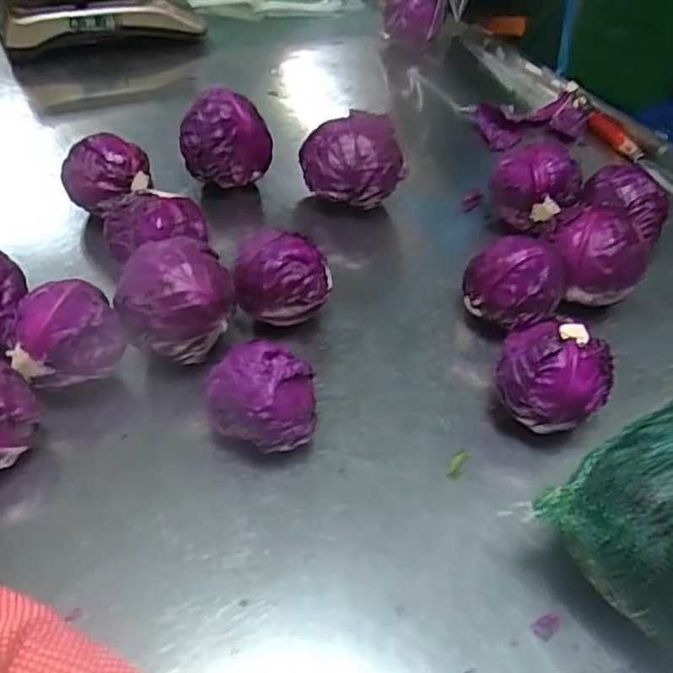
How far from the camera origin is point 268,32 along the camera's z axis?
1.335 m

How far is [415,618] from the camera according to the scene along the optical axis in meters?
0.522

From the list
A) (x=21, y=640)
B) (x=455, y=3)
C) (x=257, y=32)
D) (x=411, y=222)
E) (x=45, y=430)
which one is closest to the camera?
(x=21, y=640)

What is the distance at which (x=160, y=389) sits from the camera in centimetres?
68.2

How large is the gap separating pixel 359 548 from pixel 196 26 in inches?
38.65

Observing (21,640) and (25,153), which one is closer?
(21,640)

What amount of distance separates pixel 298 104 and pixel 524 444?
70.8cm

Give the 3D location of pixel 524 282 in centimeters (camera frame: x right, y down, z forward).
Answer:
(19.7, -5.7, 69.8)

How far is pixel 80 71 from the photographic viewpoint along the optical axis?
1.169 meters

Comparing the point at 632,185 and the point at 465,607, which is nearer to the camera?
the point at 465,607

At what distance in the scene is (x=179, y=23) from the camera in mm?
1159

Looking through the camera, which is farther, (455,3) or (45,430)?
(455,3)

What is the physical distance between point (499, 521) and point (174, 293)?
1.174ft

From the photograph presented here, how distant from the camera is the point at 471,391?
69.5cm

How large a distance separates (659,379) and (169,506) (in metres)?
0.526

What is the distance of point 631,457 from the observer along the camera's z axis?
49.8cm

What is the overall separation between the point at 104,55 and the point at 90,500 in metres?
0.889

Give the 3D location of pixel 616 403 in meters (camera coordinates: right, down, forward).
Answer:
(0.286, 0.068, 0.679)

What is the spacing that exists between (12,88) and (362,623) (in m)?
0.991

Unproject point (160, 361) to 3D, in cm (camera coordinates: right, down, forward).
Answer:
(-18.3, 2.6, 69.1)

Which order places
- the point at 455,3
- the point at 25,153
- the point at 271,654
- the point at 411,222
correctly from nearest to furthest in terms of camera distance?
1. the point at 271,654
2. the point at 411,222
3. the point at 25,153
4. the point at 455,3

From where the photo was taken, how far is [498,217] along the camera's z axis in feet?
2.847

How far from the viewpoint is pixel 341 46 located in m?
1.274
